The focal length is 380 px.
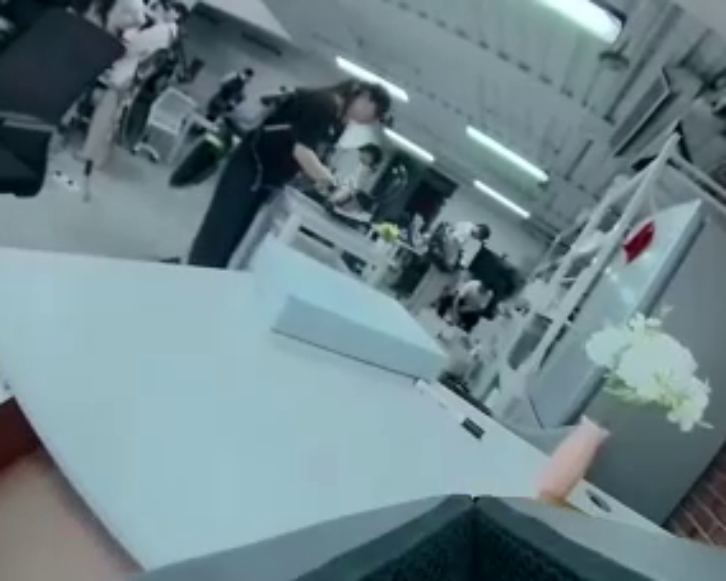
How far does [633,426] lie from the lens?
92.6 cm

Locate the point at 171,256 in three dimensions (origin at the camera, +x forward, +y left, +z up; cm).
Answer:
(255.6, 126.6, 22.8)

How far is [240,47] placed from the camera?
537.4cm

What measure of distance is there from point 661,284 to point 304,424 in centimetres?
106.2

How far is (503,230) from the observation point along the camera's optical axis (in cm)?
492.9

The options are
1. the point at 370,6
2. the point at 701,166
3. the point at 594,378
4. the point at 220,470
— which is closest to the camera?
the point at 220,470

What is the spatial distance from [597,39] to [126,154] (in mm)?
4724

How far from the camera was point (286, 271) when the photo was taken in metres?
0.615

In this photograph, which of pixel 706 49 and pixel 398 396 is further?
pixel 706 49

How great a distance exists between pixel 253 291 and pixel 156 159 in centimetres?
512.6

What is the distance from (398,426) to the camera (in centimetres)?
47.6

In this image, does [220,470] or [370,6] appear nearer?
[220,470]

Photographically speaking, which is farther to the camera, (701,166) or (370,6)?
(370,6)

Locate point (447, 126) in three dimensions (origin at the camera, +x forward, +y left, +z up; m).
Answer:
(4.866, -1.043, 2.214)

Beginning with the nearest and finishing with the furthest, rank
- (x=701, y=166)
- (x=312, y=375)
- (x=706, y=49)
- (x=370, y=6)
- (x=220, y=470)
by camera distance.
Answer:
(x=220, y=470), (x=312, y=375), (x=706, y=49), (x=701, y=166), (x=370, y=6)

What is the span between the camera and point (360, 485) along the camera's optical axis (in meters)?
0.331

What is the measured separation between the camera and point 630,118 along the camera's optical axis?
2377 mm

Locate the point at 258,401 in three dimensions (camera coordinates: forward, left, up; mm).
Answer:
(376, 104, -106)

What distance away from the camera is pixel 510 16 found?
2688 millimetres

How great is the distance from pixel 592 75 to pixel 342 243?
8.618 feet

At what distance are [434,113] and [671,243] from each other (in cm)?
464.0

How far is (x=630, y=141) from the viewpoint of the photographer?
253.6cm

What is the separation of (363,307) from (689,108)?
2.475 metres
